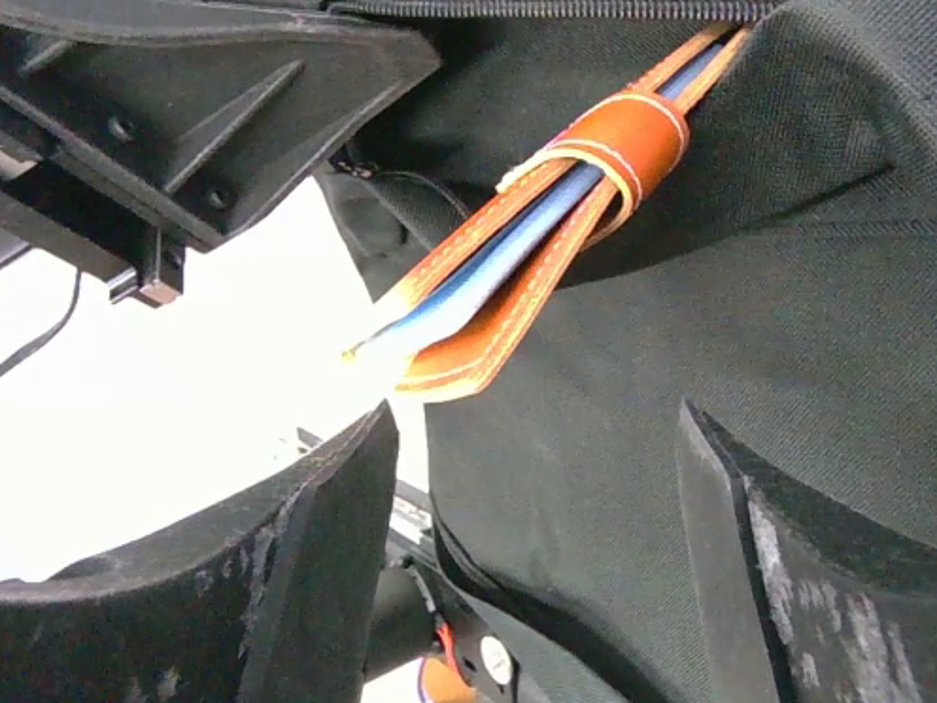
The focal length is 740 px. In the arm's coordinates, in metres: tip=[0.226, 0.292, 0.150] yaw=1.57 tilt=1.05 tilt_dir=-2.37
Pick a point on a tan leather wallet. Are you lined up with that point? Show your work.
Tan leather wallet: at (633, 137)
Spot straight below the gripper: (771, 364)
Gap right in the image ≈ 0.013 m (measured in the arm's xy plane; from this camera angle, the point appears left of the landing spot)
Gap up in the image ≈ 0.056 m
Image right, in the arm's axes = (cos(yaw), sin(yaw)) = (cos(1.57), sin(1.57)) = (0.001, 1.000)
Image up, in the arm's axes = (-sin(yaw), cos(yaw)) = (-1.000, 0.001)
Move = gap right · image right + gap up · image up = 0.013 · (0.001, 1.000) + 0.056 · (-1.000, 0.001) = (-0.056, 0.013) m
New position = tip + move = (0.226, 0.292) + (-0.056, 0.013) = (0.170, 0.305) m
Length of the move = √((-0.056)² + 0.013²) = 0.057 m
Lined up (within 0.02 m)? 0.057 ≥ 0.02, so no
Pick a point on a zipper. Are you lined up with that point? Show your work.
Zipper: at (709, 6)
Spot straight below the gripper: (771, 364)
Gap right in the image ≈ 0.016 m (measured in the arm's xy plane; from this camera angle, the point appears left of the landing spot)
Gap up in the image ≈ 0.081 m
Image right, in the arm's axes = (cos(yaw), sin(yaw)) = (cos(1.57), sin(1.57)) = (0.001, 1.000)
Image up, in the arm's axes = (-sin(yaw), cos(yaw)) = (-1.000, 0.001)
Move = gap right · image right + gap up · image up = 0.016 · (0.001, 1.000) + 0.081 · (-1.000, 0.001) = (-0.081, 0.016) m
New position = tip + move = (0.226, 0.292) + (-0.081, 0.016) = (0.145, 0.308) m
Length of the move = √((-0.081)² + 0.016²) = 0.083 m
Lined up (within 0.02 m)? 0.083 ≥ 0.02, so no
